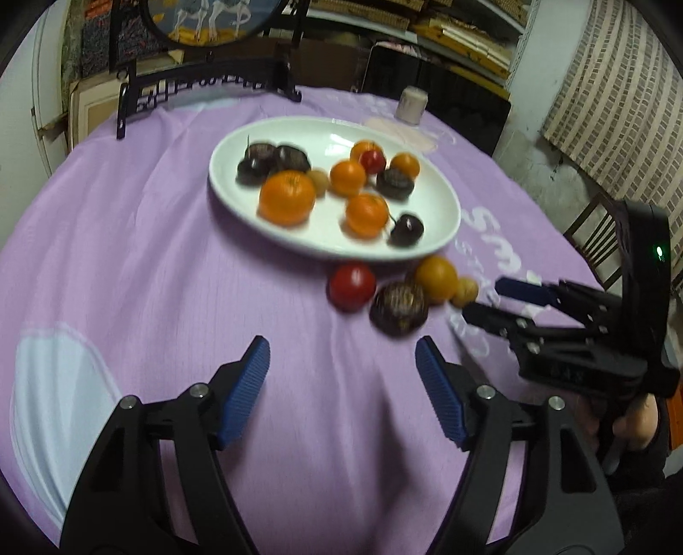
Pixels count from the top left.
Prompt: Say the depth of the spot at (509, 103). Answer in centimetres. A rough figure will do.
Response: 113cm

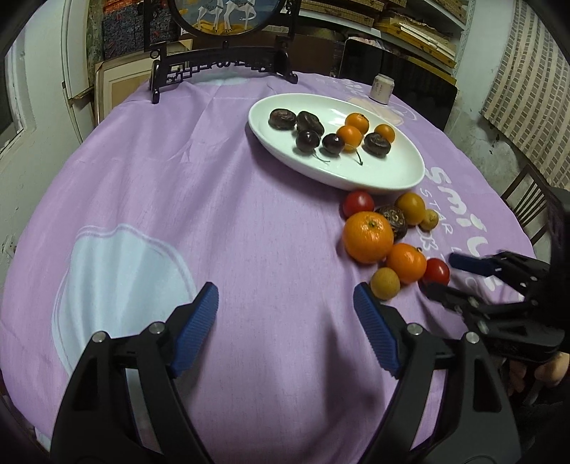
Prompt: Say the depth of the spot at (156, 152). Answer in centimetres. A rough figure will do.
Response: 23cm

